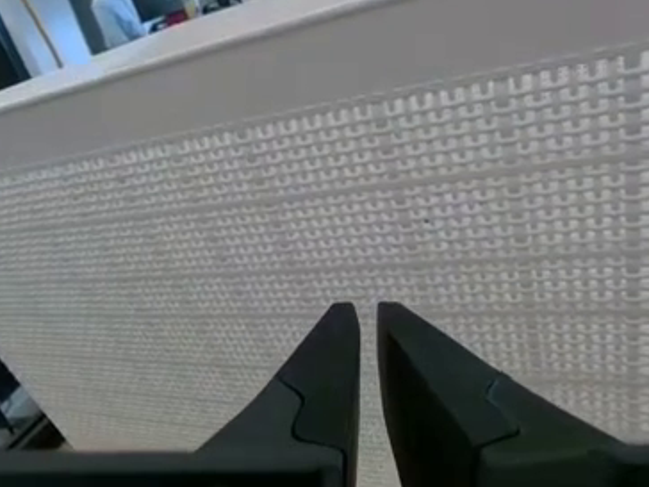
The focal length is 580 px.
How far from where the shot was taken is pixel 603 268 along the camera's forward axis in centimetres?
15.7

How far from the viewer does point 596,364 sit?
17.5cm

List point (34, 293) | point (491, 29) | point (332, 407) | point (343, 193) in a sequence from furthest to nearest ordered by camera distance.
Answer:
point (34, 293)
point (343, 193)
point (491, 29)
point (332, 407)

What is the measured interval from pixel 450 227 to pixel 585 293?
41mm

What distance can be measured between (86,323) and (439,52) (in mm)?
198

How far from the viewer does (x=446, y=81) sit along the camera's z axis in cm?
14.2

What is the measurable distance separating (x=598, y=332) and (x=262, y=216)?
0.106 meters

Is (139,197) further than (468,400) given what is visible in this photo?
Yes

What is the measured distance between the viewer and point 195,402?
10.32 inches

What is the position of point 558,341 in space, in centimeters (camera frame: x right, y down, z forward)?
(7.0, 2.9, 17.5)

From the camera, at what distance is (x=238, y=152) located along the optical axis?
0.176 meters

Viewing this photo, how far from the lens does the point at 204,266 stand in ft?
0.687

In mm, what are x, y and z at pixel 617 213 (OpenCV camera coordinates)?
(73, -8, 147)

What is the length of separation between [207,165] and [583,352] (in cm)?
12.8

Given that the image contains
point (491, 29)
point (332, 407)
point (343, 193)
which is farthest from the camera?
point (343, 193)

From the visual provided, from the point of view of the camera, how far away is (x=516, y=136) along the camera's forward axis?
0.144 m

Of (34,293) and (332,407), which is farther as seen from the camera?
(34,293)

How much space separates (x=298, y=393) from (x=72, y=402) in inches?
10.91

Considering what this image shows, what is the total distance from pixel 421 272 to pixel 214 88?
0.083 meters

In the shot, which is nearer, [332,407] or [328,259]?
[332,407]

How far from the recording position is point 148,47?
45.5 cm

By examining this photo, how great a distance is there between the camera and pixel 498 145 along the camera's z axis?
14.7 centimetres

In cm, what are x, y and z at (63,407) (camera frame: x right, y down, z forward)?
(-14.3, 9.0, 31.3)
